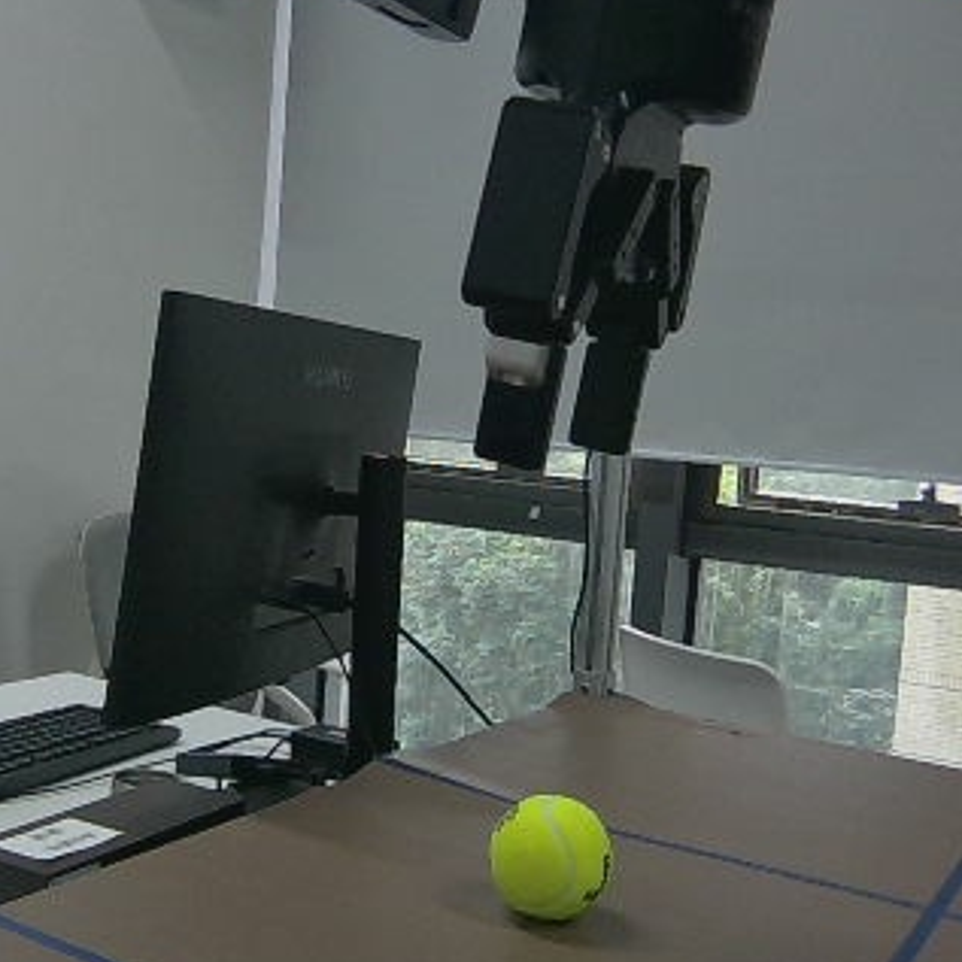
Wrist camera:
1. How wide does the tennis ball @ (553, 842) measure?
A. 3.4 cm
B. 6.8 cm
B.
